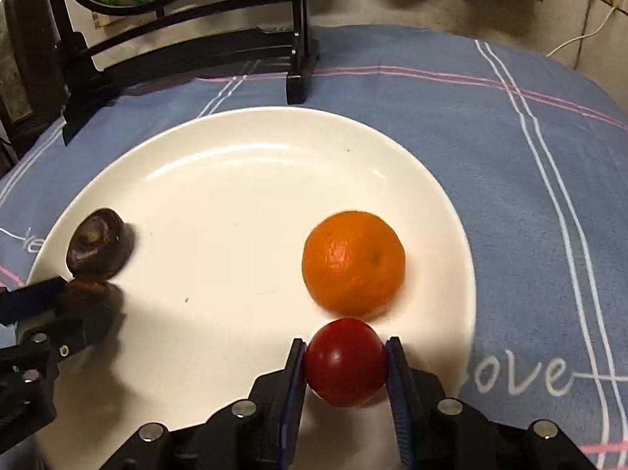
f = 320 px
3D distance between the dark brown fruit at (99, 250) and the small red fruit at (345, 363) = 15.8 centimeters
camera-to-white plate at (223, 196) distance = 18.9 centimeters
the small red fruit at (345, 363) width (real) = 2.9 centimeters
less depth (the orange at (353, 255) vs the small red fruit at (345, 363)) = The small red fruit
